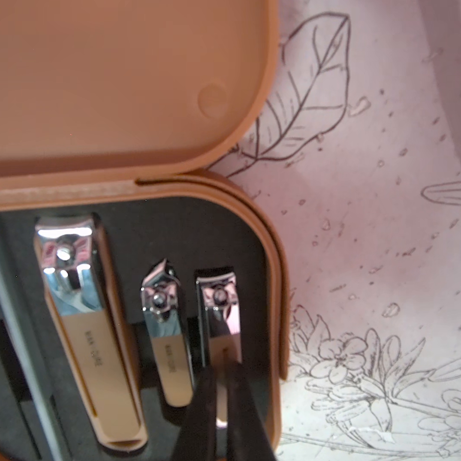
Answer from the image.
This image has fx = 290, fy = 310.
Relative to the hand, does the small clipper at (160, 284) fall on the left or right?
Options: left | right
left
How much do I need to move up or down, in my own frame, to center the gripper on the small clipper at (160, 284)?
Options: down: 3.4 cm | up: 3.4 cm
up: 3.4 cm
